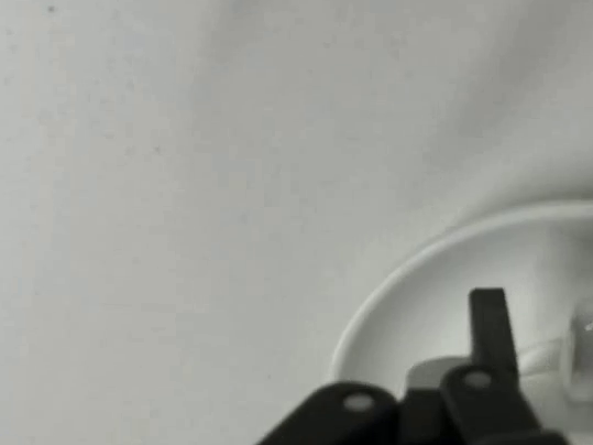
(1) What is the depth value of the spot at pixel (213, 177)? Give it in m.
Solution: 0.200 metres
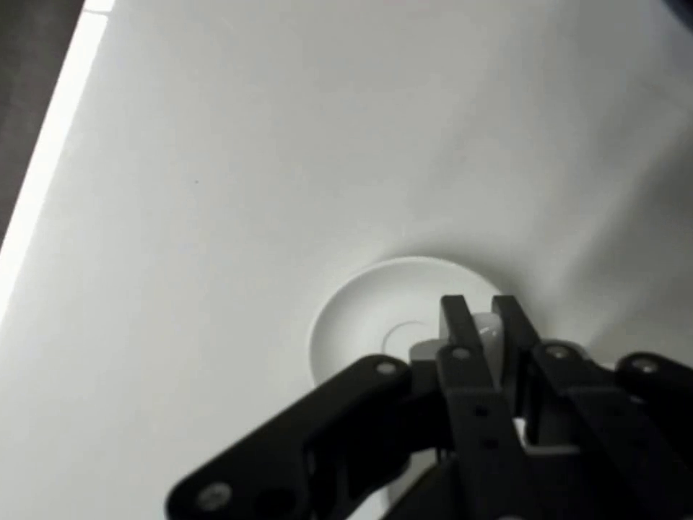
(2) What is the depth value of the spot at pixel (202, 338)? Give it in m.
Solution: 0.318 metres
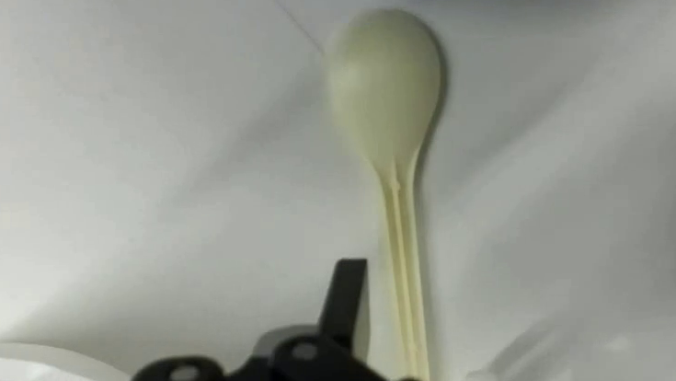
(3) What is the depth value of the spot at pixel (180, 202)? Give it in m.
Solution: 0.233 metres
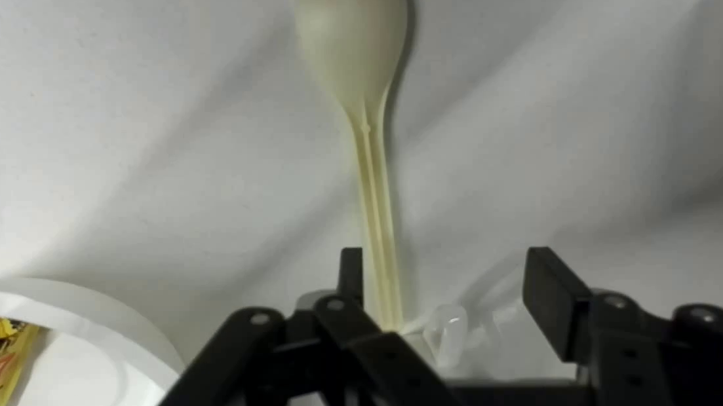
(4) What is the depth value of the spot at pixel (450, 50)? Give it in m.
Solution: 0.171 metres
